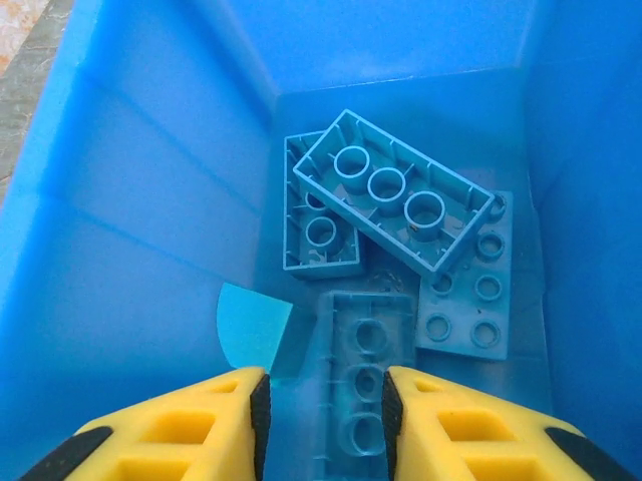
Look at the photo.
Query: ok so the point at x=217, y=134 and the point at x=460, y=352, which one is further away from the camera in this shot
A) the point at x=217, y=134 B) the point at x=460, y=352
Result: A
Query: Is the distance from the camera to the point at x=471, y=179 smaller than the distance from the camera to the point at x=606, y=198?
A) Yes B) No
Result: B
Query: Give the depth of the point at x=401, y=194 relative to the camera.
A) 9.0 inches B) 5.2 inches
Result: B
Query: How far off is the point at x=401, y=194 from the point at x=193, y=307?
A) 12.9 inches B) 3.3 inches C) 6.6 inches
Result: B
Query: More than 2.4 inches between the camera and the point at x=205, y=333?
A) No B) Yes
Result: B
